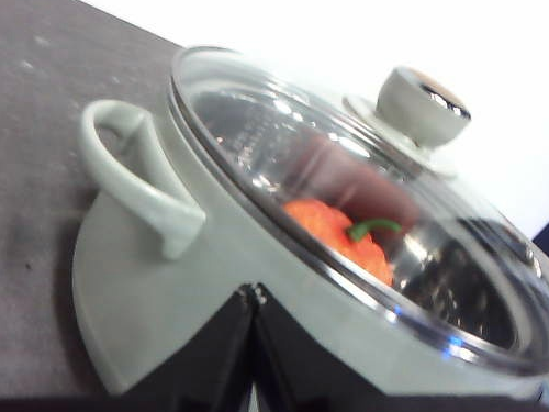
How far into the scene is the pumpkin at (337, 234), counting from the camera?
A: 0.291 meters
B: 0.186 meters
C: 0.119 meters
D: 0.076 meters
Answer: A
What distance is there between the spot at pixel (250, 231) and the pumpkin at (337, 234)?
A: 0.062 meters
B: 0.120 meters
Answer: B
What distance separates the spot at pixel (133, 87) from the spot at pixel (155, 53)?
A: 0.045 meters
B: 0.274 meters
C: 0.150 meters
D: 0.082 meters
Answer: C
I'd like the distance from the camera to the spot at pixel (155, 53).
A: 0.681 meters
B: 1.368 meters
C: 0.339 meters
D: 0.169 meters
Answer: A
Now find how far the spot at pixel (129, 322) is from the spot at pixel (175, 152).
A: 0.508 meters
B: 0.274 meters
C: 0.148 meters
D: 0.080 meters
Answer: D
